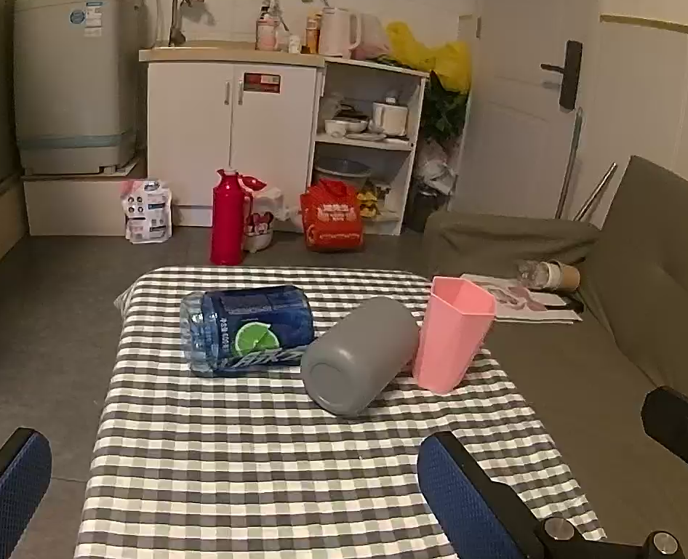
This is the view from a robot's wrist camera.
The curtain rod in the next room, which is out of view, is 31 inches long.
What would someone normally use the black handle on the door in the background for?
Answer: It is used to open and close the door.
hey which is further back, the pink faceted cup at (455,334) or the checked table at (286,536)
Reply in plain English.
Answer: Measured from the camera, the farther of the pink faceted cup at (455,334) and the checked table at (286,536) is the pink faceted cup.
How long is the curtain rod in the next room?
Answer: The curtain rod in the next room is 31 inches long.
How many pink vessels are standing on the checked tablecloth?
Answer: Just one
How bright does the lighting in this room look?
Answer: Fairly dim indoor lighting
